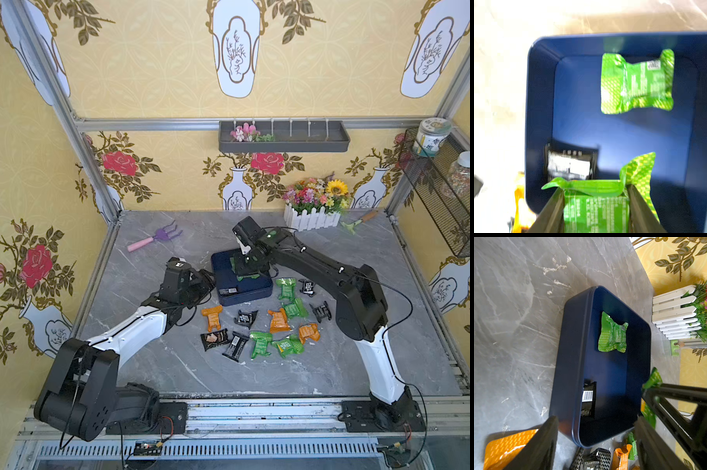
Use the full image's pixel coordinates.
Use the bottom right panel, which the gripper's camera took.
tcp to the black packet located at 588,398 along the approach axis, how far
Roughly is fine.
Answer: 0.09 m
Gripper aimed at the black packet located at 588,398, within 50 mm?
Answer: No
